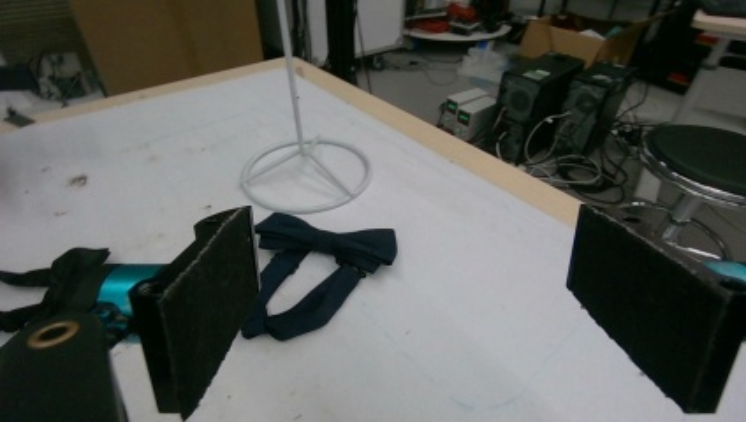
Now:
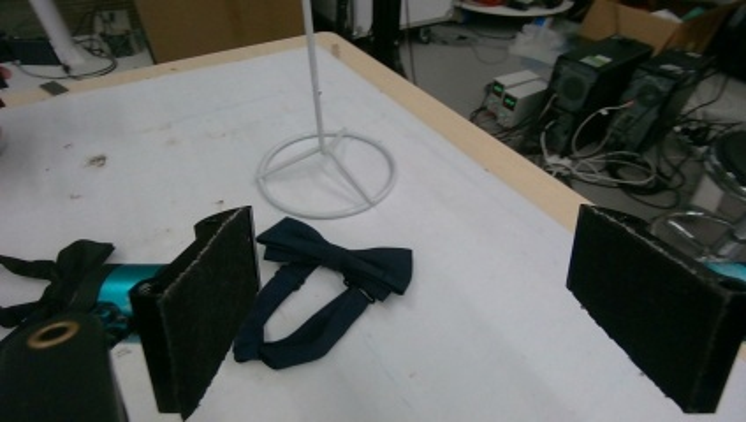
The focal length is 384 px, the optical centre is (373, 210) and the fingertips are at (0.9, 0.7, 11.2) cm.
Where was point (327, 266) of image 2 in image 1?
[318, 250]
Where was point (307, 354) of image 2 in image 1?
[309, 324]
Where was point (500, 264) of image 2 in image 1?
[474, 235]
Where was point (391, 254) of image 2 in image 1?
[376, 233]
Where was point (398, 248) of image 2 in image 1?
[382, 229]
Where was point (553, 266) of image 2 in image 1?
[519, 233]
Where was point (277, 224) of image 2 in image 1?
[268, 217]
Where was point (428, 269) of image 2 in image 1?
[411, 245]
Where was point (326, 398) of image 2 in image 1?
[332, 359]
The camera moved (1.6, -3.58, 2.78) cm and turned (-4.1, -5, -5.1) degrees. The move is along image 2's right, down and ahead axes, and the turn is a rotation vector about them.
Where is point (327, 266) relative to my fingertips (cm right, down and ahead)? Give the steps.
In image 1: (318, 250)
Lens distortion: small
Without the rotation = (318, 250) rotated by (4.1, 5, 5.1) degrees = (350, 219)
Disparity in y = 219 - 266 = -47 px
Pixels from centre = 219 - 210 = 9 px
Depth = (focal length × move down - pixels from centre × move ahead) / disparity = (384 × (-3.58) - 9 × 2.78) / (-47) = (-1374.72 - 25.02) / (-47) = -1399.74 / (-47) = 29.8 cm
Right of the camera = (x - centre x) × depth / focal length = (327 - 373) × 29.8 / 384 = -3.6 cm
Down from the camera = (y - centre y) × depth / focal length = (266 - 210) × 29.8 / 384 = 4.3 cm
Offset = (right, down, depth) - fingertips = (-3.6, 4.3, 29.8) - (0.9, 0.7, 11.2) = (-4.5, 3.6, 18.6) cm
Is that point where the fingertips would close? no
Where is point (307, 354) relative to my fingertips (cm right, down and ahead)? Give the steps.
In image 1: (309, 324)
Lens distortion: small
Without the rotation = (309, 324) rotated by (4.1, 5, 5.1) degrees = (335, 289)
Disparity in y = 289 - 354 = -65 px
Pixels from centre = 289 - 210 = 79 px
Depth = (focal length × move down - pixels from centre × move ahead) / disparity = (384 × (-3.58) - 79 × 2.78) / (-65) = (-1374.72 - 219.62) / (-65) = -1594.34 / (-65) = 24.5 cm
Right of the camera = (x - centre x) × depth / focal length = (307 - 373) × 24.5 / 384 = -4.2 cm
Down from the camera = (y - centre y) × depth / focal length = (354 - 210) × 24.5 / 384 = 9.2 cm
Offset = (right, down, depth) - fingertips = (-4.2, 9.2, 24.5) - (0.9, 0.7, 11.2) = (-5.1, 8.5, 13.3) cm
Is that point where the fingertips would close? no
